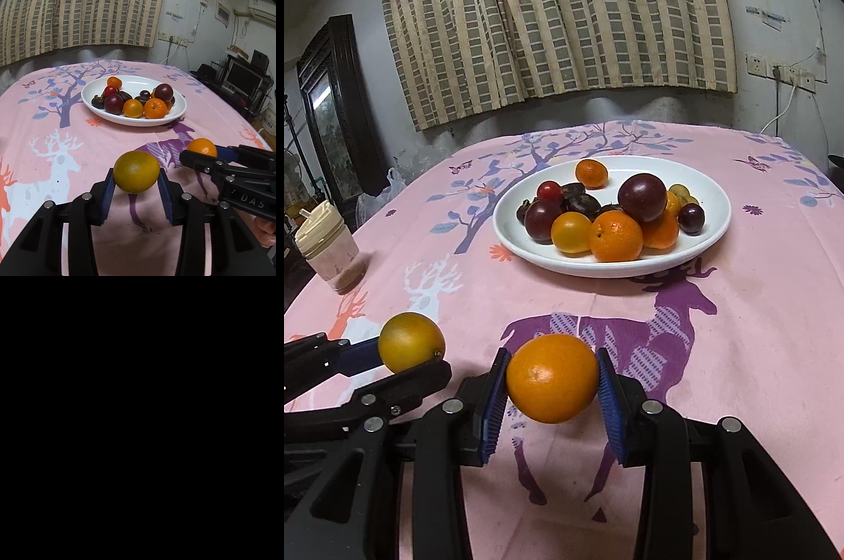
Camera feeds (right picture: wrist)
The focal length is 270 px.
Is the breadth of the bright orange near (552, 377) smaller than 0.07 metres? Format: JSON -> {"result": true}
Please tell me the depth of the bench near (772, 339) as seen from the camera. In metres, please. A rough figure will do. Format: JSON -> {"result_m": 0.15}
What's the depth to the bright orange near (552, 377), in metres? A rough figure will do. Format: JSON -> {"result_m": 0.09}
